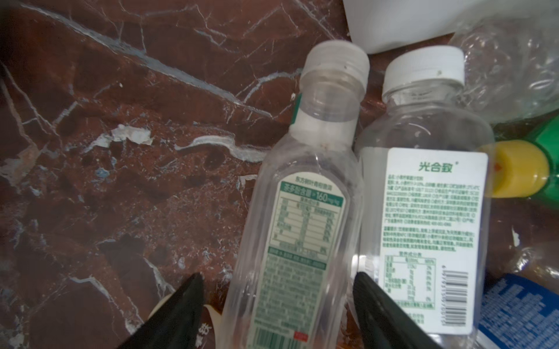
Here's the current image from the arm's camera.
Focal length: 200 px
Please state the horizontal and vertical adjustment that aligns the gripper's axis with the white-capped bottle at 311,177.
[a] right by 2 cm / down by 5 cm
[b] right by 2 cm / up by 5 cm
b
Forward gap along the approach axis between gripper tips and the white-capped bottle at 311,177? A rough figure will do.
2 cm
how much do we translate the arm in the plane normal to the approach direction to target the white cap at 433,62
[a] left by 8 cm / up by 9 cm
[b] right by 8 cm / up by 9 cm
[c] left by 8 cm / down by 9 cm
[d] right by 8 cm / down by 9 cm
b
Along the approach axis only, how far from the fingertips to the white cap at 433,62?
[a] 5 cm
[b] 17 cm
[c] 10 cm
a
